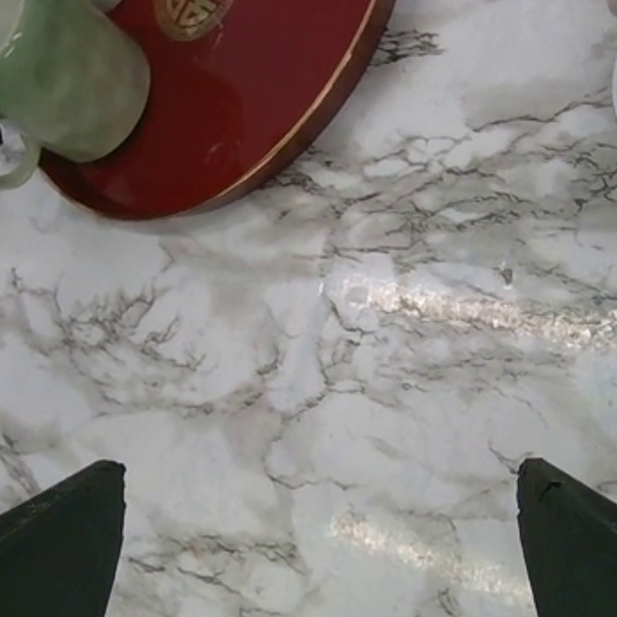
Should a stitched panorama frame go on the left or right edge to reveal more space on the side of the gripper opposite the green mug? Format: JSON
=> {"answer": "right"}
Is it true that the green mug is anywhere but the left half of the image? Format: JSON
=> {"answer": "no"}
